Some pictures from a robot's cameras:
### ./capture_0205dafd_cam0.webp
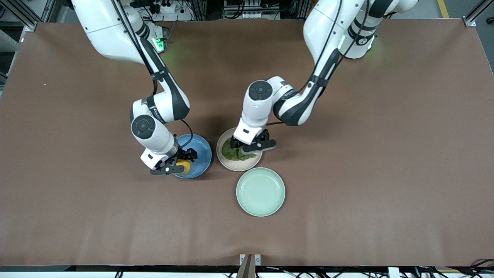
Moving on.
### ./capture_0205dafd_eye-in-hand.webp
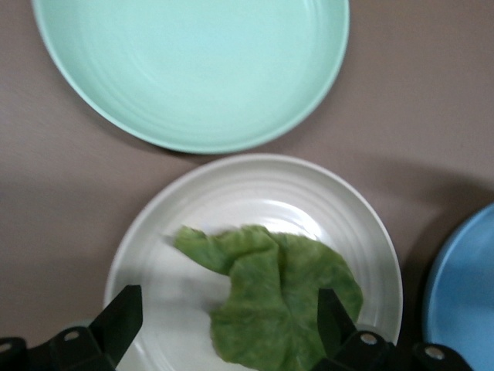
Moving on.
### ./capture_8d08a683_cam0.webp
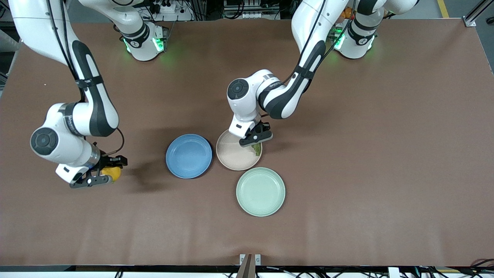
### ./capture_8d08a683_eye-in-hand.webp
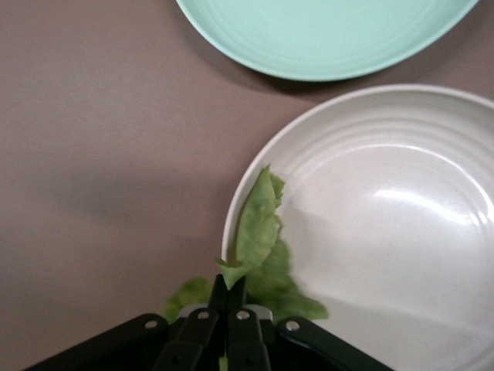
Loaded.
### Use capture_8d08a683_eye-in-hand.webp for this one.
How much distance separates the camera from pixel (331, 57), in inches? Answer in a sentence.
The depth at pixel (331, 57) is 7.3 inches.

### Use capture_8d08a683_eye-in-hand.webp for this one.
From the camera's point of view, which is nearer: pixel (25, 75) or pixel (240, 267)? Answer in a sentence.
Between pixel (25, 75) and pixel (240, 267), the lens is nearest to pixel (240, 267).

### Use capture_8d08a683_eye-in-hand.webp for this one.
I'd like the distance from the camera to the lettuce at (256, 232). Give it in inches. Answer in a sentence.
From where the picture was taken, the lettuce at (256, 232) is about 6.3 inches away.

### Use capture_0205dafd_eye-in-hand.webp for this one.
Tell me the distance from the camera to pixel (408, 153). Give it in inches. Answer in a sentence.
Seen from the camera, pixel (408, 153) lies at a depth of 9.3 inches.

